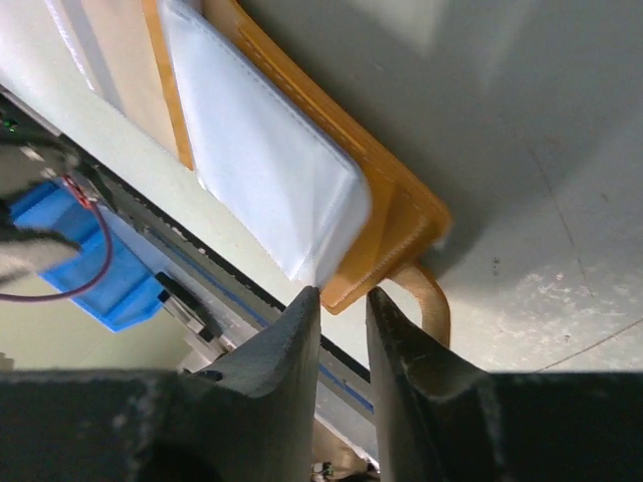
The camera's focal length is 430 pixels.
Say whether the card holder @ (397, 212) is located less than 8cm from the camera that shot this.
no
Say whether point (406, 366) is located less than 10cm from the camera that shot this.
yes
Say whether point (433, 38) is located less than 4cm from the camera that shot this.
no
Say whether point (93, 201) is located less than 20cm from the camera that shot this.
no
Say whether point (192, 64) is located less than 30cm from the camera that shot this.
yes
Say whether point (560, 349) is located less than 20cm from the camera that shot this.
yes
